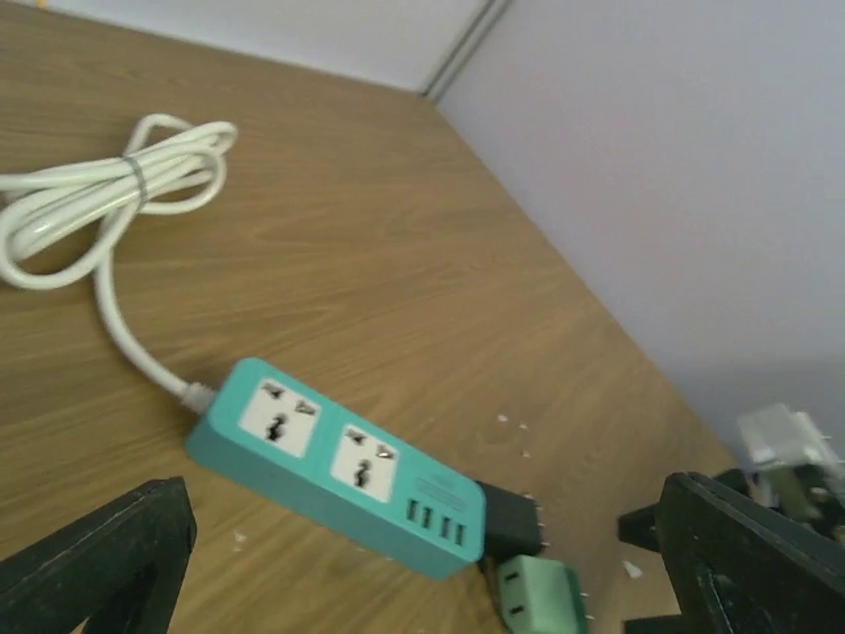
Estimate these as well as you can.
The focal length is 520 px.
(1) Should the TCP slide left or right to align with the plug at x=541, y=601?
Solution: Right
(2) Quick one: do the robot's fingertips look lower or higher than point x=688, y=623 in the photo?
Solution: Higher
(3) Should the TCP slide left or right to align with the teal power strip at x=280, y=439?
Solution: Left
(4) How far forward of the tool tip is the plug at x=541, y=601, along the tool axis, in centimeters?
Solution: Roughly 12.0 cm
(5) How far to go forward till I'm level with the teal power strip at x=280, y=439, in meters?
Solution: Roughly 0.125 m
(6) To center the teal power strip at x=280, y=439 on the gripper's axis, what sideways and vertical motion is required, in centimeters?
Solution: 6.7 cm left; 8.3 cm down
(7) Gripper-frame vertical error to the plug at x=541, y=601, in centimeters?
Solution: 19.1 cm down
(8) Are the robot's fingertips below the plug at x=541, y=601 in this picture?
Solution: No
